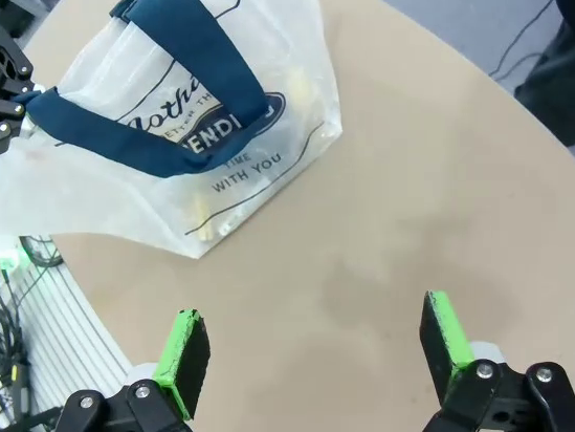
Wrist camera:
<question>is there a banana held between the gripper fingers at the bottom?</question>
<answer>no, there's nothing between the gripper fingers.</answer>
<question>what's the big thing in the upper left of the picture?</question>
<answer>it's a whitish see-through bag with dark blue straps.</answer>
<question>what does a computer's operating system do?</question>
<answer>it manages the hardware and lets other programs run on the computer.</answer>
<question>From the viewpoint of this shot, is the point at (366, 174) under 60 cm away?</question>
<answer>Yes.</answer>
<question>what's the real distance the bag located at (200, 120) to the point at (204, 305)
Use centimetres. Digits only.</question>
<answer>25.6</answer>
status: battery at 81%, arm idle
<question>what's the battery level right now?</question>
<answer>81%</answer>
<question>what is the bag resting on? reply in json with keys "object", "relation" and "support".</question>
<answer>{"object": "bag", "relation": "on", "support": "table"}</answer>
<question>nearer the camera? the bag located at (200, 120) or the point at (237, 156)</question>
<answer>bag located at (200, 120)</answer>
